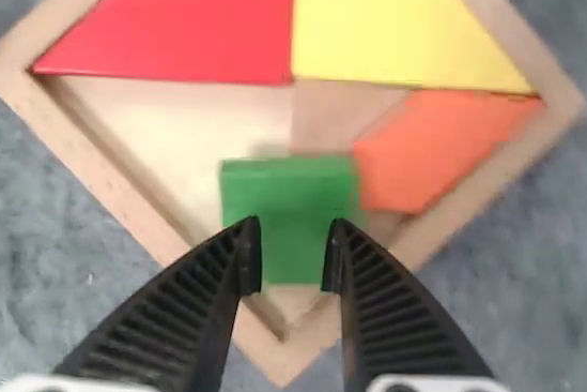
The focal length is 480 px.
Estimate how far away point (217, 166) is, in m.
0.15
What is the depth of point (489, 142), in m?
0.15
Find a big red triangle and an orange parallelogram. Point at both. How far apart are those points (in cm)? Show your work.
Big red triangle: pixel (201, 3), depth ≈ 14.2 cm
Orange parallelogram: pixel (441, 148), depth ≈ 15.0 cm
Gap across the image ≈ 8.4 cm
Depth gap = 15.0 − 14.2 = 0.8 cm
Straight-line distance = √(gap across the image² + depth gap²) = √(8.4² + 0.8²) = 8.4 cm
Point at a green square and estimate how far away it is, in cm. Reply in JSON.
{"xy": [286, 196], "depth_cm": 13.9}
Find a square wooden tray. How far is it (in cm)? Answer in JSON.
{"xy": [558, 106], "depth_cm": 14.9}
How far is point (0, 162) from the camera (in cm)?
14.7
